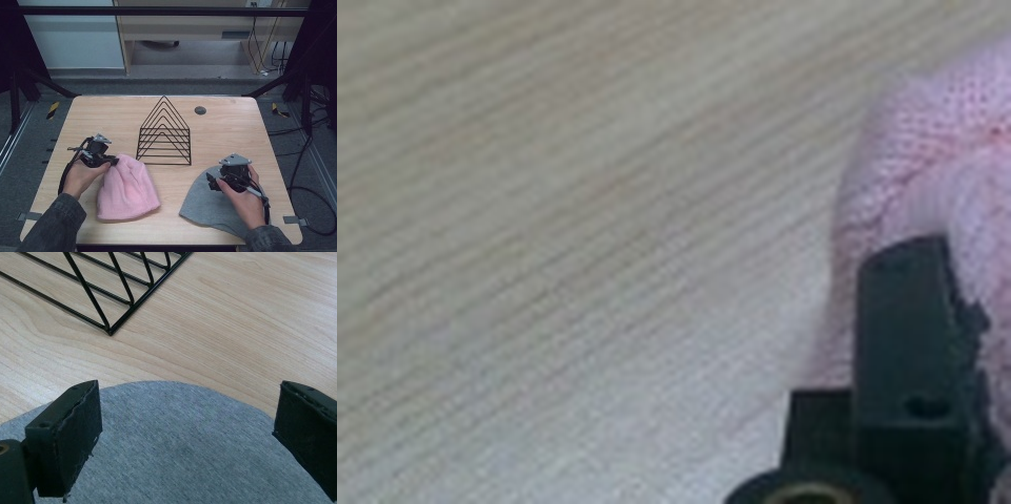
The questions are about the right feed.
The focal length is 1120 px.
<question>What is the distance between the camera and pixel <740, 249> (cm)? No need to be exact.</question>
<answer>16 centimetres, roughly.</answer>
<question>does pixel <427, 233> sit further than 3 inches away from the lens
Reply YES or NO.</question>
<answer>YES</answer>
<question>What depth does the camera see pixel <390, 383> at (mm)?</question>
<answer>I'd estimate 157 millimetres.</answer>
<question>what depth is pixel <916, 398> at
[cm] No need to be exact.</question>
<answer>Approximately 8 centimetres.</answer>
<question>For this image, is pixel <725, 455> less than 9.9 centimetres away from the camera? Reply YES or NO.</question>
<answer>NO</answer>
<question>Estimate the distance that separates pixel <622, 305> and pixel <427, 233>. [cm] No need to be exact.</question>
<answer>About 3 centimetres apart.</answer>
